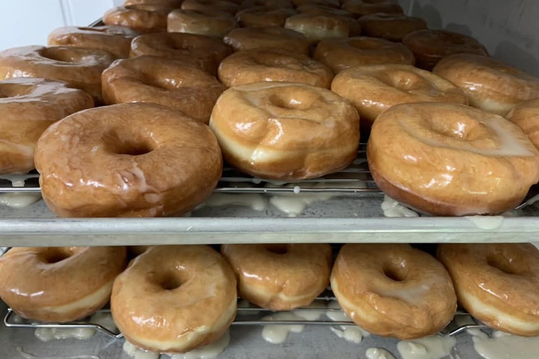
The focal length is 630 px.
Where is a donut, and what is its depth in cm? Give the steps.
Pixel: (127, 162)
Edges: (36, 165), (221, 159)
Span in pixels = sqrt((221 - 36)^2 + (165 - 159)^2) = 185 px
Actual span ≈ 9.8 cm
Depth = focal length * actual span / span in pixels = 630 * 9.8 / 185 = 33.4 cm
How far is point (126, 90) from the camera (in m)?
0.407
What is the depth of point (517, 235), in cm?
32.7
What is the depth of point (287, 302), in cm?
39.8
